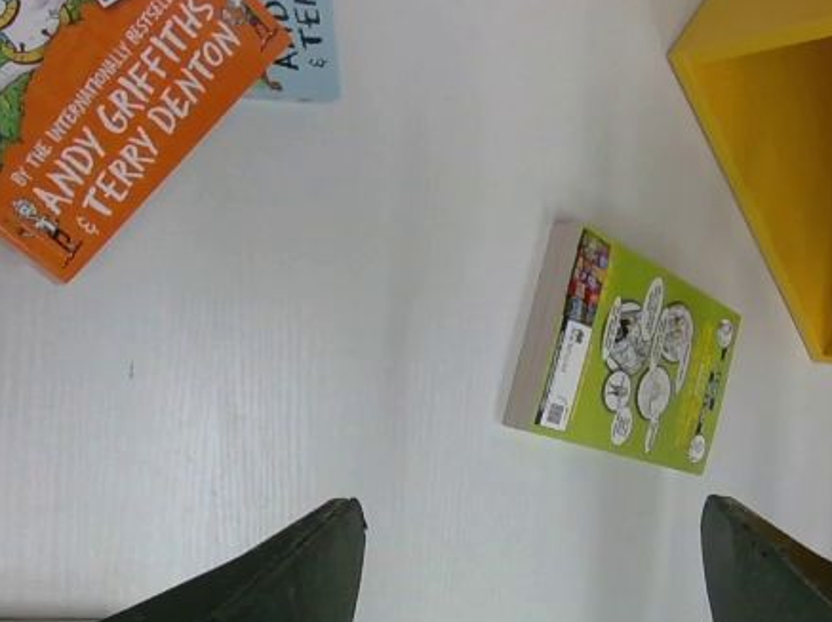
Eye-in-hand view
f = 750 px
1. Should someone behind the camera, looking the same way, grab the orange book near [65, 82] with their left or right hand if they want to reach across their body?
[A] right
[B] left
[A] right
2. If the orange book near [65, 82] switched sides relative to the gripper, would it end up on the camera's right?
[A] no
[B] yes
[B] yes
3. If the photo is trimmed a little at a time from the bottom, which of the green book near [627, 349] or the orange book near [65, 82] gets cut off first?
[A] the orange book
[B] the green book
[B] the green book
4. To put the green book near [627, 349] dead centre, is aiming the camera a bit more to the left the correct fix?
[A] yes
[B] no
[B] no
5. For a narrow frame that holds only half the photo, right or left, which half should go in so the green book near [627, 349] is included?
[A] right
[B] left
[A] right
